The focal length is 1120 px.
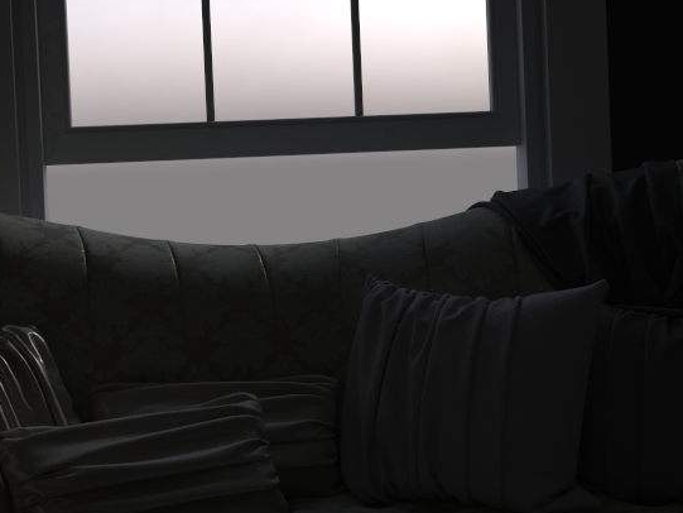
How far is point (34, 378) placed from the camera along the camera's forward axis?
226 centimetres

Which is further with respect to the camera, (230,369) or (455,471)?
(230,369)

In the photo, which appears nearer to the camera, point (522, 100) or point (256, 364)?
point (256, 364)

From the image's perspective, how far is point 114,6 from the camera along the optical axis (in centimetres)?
309

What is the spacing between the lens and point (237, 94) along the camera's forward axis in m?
3.16

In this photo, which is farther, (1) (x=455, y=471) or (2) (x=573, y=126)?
(2) (x=573, y=126)

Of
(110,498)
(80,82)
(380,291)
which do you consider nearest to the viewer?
(110,498)

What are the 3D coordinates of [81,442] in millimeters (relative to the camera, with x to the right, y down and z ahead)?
(-482, 344, 2071)

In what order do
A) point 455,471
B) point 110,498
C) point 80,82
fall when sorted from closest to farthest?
point 110,498
point 455,471
point 80,82

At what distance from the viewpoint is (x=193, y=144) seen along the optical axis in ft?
10.3

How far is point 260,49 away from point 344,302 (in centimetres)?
93

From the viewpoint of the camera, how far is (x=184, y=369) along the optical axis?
2.49 metres

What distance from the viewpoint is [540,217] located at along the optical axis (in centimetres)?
268

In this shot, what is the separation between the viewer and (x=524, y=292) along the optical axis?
8.61 feet

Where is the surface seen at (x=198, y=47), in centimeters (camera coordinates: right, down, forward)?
(-40, -59, 314)

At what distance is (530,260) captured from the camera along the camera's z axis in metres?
2.63

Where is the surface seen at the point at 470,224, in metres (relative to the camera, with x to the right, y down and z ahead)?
(0.31, -0.08, 2.73)

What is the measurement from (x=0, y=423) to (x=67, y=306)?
403mm

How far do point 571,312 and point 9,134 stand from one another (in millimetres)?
1576

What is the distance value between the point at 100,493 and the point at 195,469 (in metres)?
0.18

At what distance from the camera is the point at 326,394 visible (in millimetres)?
2445

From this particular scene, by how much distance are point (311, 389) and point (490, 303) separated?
43cm

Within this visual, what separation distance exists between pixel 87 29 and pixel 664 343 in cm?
176
